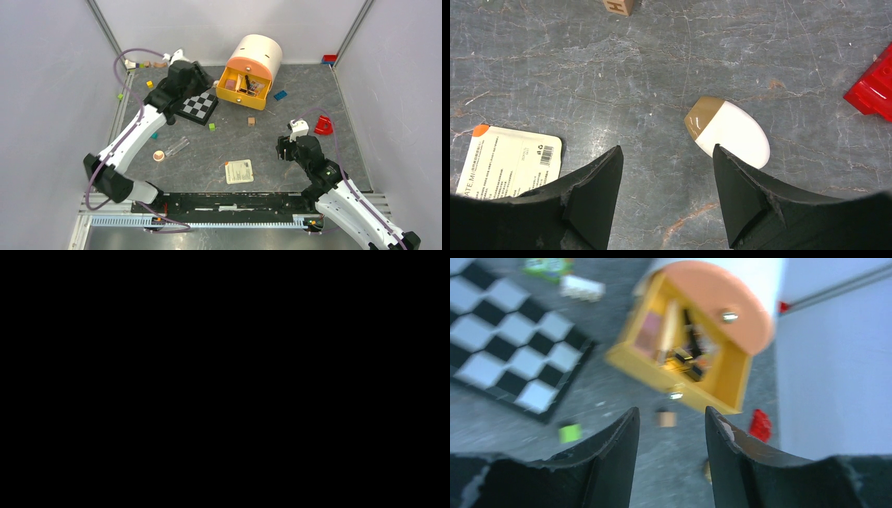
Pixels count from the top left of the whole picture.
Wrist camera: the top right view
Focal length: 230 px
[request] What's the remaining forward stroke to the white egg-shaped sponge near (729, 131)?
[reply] 0.064 metres
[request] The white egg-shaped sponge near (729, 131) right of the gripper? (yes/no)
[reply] yes
